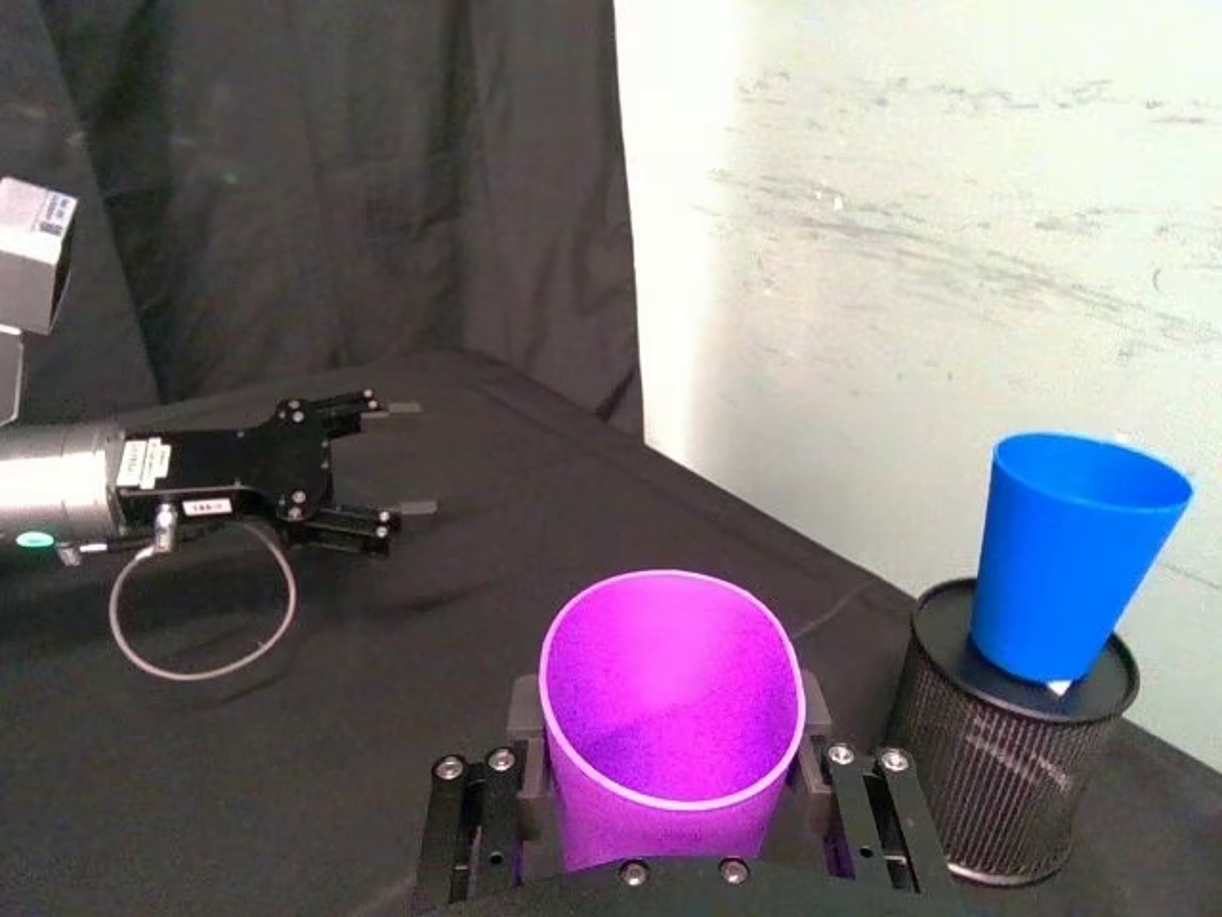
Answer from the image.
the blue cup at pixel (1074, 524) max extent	3.7 in
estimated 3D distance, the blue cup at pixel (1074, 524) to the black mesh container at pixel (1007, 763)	3.9 in
